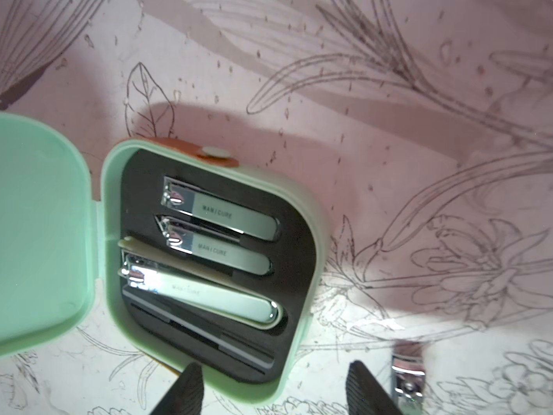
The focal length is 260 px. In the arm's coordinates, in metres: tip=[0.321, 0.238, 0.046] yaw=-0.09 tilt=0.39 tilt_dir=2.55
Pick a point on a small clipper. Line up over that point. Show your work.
Small clipper: at (185, 198)
Spot straight below the gripper: (295, 335)
Gap right in the image ≈ -0.050 m
Gap up in the image ≈ 0.055 m
Image right, in the arm's axes = (cos(yaw), sin(yaw)) = (cos(-0.09), sin(-0.09)) = (0.996, -0.090)
Image up, in the arm's axes = (-sin(yaw), cos(yaw)) = (0.090, 0.996)
Move = gap right × image right + gap up × image up = -0.050 × (0.996, -0.090) + 0.055 × (0.090, 0.996) = (-0.045, 0.059) m
Target = tip + move = (0.321, 0.238) + (-0.045, 0.059) = (0.276, 0.297) m
Distance to move = √((-0.045)² + 0.059²) = 0.074 m
Lined up before the move (within 0.02 m)? 0.074 ≥ 0.02, so no
